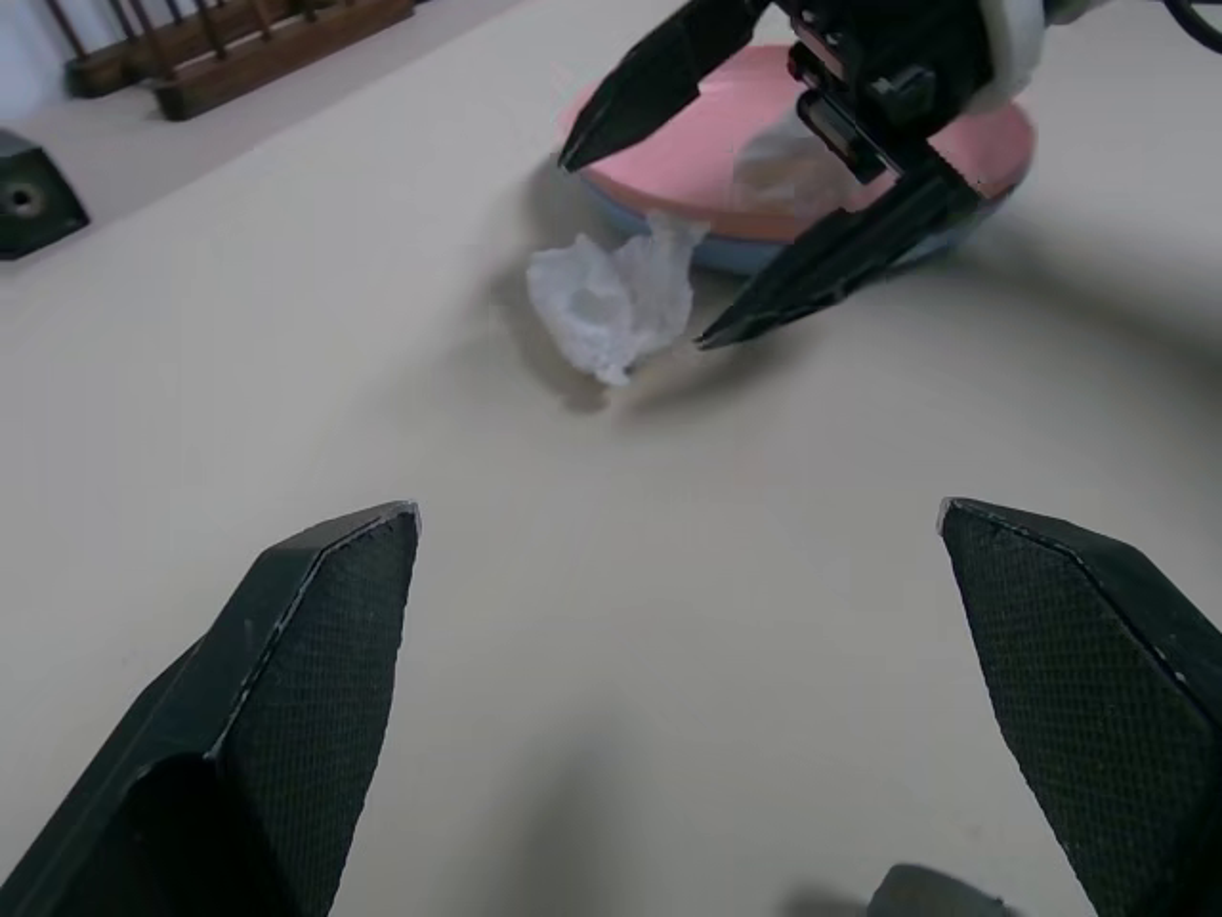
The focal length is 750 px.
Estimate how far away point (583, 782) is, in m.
0.155
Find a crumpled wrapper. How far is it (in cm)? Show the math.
Pixel: (615, 302)
Edge pixels: (544, 325), (691, 285)
Size in the image = √((691 − 544)² + (325 − 285)²) = 152 px
Real size ≈ 5.3 cm
Depth = focal length × real size / size in the image = 750 × 5.3 / 152 = 26.2 cm
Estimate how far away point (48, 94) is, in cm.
53.9
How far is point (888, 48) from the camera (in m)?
0.194
